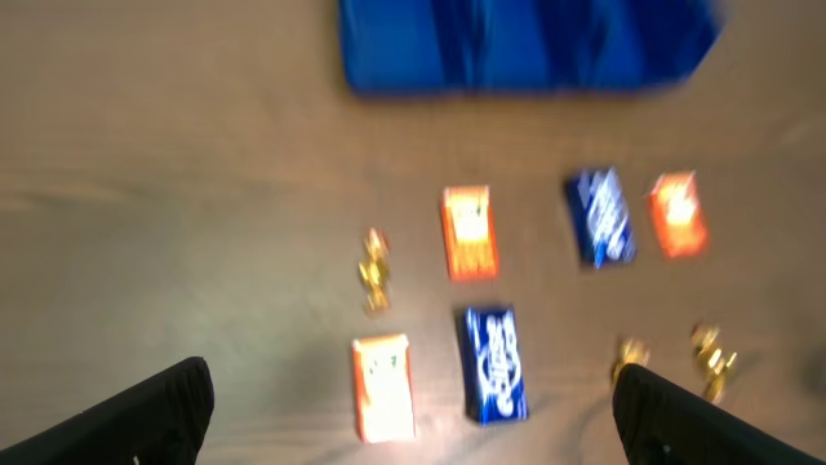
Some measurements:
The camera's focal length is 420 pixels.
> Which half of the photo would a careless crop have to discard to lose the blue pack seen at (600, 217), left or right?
Right.
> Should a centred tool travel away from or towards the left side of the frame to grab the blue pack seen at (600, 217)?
Away from.
